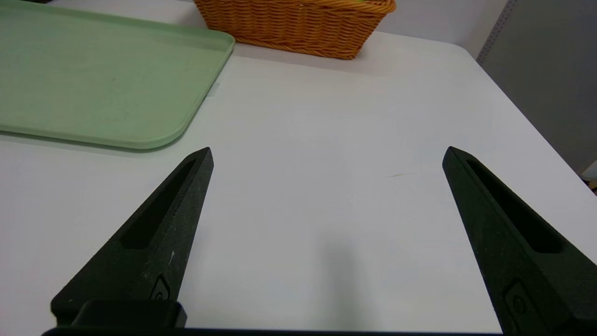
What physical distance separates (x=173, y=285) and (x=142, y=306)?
27 millimetres

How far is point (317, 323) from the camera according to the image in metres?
0.172

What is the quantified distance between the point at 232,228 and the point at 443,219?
16.5 centimetres

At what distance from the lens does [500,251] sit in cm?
8.1

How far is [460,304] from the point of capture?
19.2cm

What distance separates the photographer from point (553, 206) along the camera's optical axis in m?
0.271

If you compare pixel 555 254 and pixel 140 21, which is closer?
pixel 555 254

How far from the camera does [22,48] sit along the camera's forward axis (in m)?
0.346

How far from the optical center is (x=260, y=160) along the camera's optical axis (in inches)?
10.43

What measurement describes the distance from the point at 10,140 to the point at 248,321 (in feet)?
0.801

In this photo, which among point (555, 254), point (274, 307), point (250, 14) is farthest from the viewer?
point (250, 14)

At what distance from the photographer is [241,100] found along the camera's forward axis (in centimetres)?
33.2

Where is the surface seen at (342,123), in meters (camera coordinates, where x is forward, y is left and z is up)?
(0.324, -0.044, 0.050)

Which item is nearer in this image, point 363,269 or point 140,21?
point 363,269

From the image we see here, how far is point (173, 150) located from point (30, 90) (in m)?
0.168

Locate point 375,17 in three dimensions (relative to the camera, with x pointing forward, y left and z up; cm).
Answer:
(38.7, -9.6, 19.6)

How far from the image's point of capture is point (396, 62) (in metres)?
0.473

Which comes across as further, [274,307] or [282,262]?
[282,262]

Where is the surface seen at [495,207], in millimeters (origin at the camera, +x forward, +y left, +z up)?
(85, -55, -11)

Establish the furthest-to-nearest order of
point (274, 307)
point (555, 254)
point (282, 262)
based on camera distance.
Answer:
point (282, 262)
point (274, 307)
point (555, 254)

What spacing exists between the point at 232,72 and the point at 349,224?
25.1cm

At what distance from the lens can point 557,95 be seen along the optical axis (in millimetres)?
674

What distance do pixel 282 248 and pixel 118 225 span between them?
111 mm
